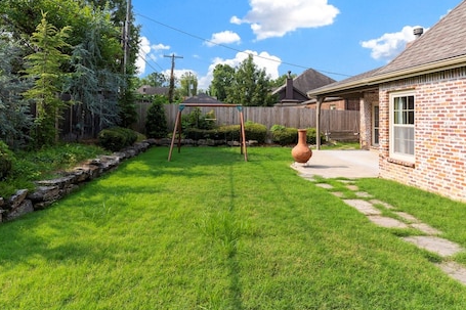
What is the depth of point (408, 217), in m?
4.266
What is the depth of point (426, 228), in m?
3.820
